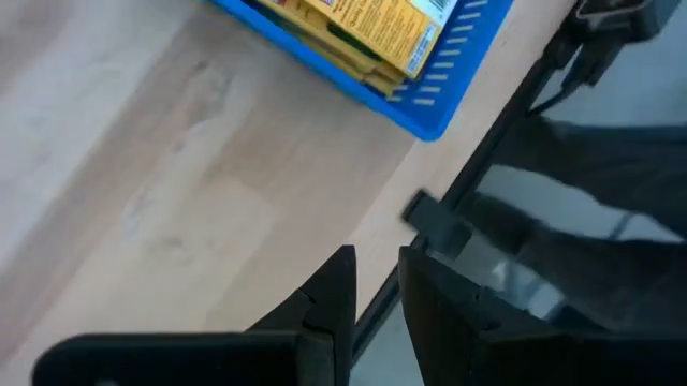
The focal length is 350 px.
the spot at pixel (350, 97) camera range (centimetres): 20.8
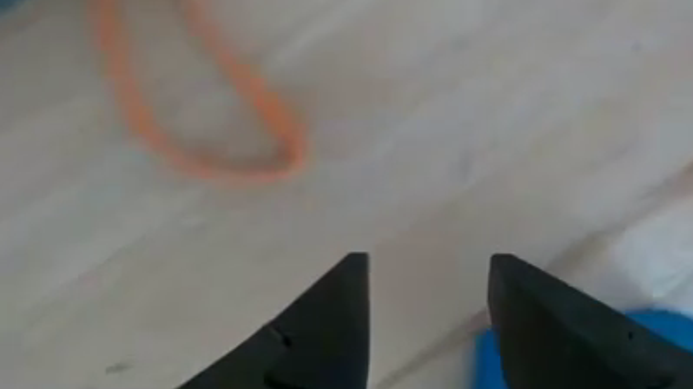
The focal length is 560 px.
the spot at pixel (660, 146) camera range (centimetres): 21.0
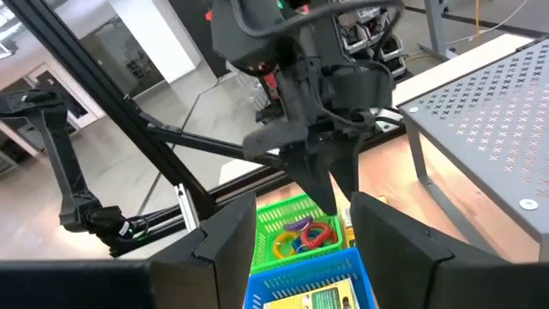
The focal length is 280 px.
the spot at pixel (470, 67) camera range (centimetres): 57.1
